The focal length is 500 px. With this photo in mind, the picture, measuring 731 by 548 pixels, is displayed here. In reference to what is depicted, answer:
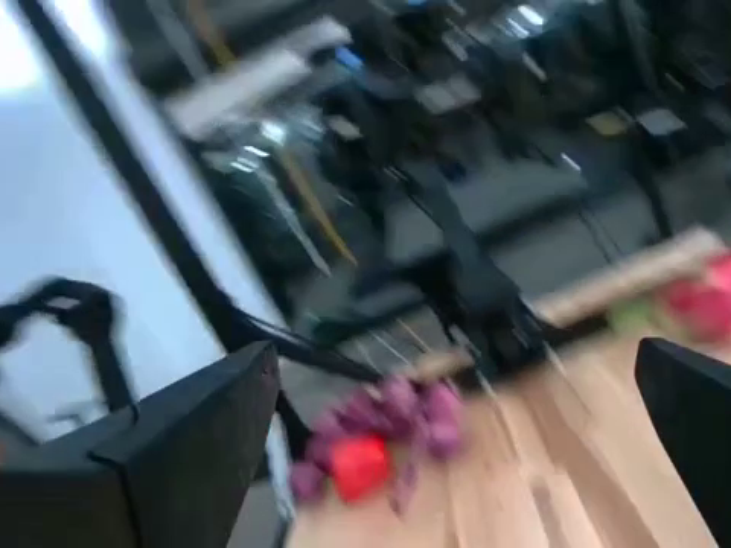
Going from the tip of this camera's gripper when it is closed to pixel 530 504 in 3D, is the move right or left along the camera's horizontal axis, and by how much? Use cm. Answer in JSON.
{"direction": "right", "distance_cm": 15.0}

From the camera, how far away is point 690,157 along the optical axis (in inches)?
127.16

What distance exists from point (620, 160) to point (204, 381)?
12.892 ft

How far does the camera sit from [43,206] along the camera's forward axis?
2765 mm

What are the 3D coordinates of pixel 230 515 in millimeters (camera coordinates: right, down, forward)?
(-23, 42, 88)

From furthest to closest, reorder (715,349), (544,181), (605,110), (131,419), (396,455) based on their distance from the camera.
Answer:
(605,110) > (544,181) > (396,455) > (715,349) > (131,419)

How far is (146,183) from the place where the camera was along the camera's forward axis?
682 millimetres

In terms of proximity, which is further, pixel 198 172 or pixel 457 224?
pixel 198 172

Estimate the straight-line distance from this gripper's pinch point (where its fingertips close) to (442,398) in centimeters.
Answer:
56.0

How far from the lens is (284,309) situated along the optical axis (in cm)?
415.1

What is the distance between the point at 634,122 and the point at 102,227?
9.722 feet

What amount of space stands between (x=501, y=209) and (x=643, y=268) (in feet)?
1.21

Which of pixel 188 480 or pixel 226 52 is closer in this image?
pixel 188 480

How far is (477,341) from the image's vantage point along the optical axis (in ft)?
2.54

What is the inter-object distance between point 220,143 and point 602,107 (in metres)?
2.85

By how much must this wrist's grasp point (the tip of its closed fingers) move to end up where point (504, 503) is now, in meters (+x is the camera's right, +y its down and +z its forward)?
(0.128, 0.228, 0.407)

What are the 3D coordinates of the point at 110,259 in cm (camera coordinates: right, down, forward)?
(-146.4, -8.4, 301.5)

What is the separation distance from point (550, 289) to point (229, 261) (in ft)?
7.65

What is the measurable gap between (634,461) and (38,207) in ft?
10.01

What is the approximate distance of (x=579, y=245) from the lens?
329.2 centimetres

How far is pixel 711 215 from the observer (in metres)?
2.75

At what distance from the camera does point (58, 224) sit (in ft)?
9.25

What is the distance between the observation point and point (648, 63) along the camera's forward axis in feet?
10.45

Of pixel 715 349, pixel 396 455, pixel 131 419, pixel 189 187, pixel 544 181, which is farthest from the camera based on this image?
pixel 189 187

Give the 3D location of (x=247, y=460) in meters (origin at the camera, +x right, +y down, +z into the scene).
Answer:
(-0.021, 0.034, 0.093)

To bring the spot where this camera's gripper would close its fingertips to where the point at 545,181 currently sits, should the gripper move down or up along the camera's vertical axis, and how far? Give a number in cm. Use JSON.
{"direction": "up", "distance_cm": 24.1}

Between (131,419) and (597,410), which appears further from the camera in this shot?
(597,410)
